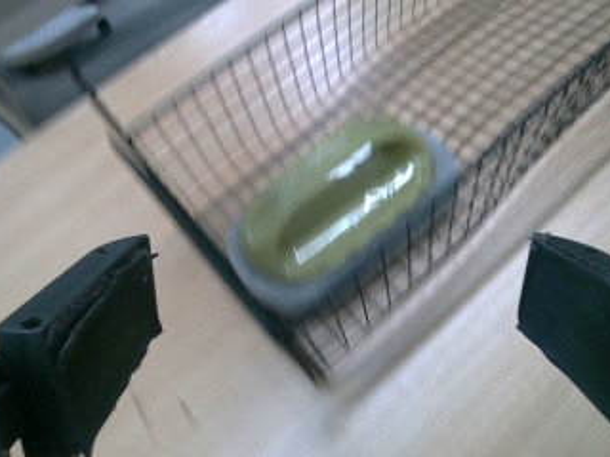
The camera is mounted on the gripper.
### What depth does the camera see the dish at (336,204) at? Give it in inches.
8

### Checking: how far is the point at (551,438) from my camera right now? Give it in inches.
7

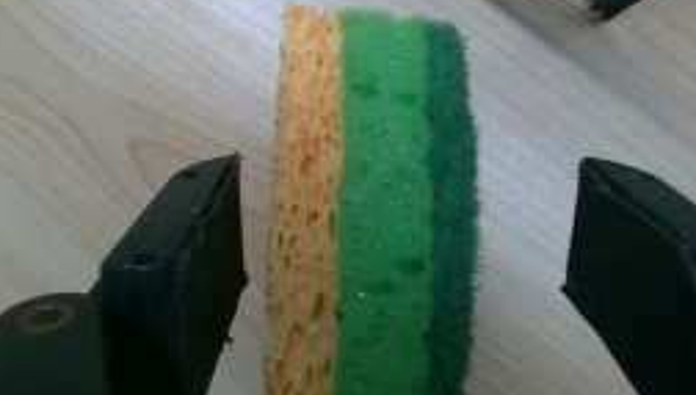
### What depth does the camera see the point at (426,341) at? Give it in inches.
3

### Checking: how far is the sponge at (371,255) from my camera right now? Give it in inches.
3

